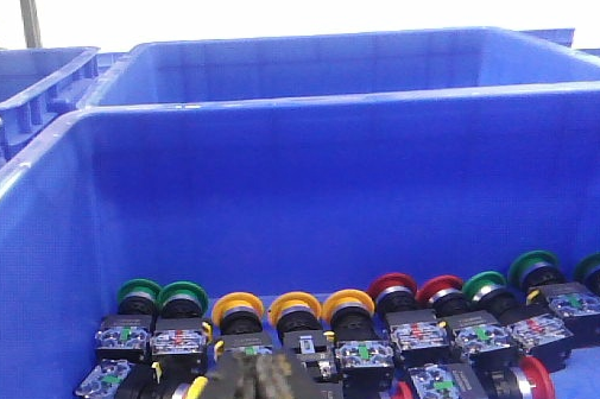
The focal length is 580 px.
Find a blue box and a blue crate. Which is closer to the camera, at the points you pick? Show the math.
Blue box: pixel (399, 63), depth ≈ 68.4 cm
Blue crate: pixel (35, 92), depth ≈ 46.8 cm
Comparison: 46.8 < 68.4
Closer: blue crate
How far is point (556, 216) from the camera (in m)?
0.444
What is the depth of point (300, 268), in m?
0.458
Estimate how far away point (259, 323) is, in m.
0.402
